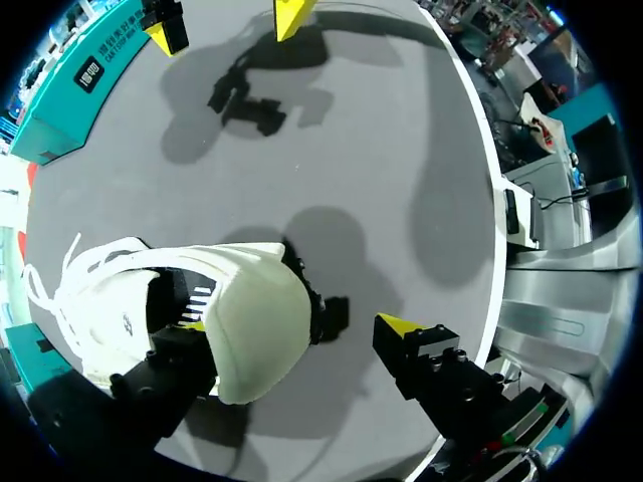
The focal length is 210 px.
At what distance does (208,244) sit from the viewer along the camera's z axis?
0.566 feet

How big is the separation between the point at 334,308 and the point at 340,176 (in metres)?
0.118

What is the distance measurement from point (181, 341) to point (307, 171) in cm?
16.4

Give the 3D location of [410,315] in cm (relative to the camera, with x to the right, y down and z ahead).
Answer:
(9.6, 7.5, 18.3)

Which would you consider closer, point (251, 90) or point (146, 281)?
point (146, 281)

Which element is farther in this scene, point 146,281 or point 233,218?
point 233,218

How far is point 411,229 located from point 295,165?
124 mm

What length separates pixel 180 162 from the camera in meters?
0.175

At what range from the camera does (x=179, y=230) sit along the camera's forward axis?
17.1cm

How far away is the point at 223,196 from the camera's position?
176 mm

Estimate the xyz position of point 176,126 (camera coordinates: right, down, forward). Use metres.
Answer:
(-0.151, -0.126, 0.176)

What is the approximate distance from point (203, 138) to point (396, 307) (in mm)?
252

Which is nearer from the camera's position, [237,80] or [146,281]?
[146,281]

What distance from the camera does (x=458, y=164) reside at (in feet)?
0.658

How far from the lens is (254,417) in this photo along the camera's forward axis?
0.162m

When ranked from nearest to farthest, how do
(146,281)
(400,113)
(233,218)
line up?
(146,281) < (233,218) < (400,113)

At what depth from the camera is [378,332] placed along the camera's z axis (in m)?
0.102

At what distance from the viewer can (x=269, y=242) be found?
0.177 m

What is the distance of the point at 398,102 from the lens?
199mm

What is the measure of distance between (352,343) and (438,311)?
98 millimetres

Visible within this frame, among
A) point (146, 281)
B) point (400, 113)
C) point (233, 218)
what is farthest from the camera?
point (400, 113)

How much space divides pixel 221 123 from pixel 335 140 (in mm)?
117

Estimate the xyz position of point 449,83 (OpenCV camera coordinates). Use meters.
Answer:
(0.217, -0.245, 0.214)
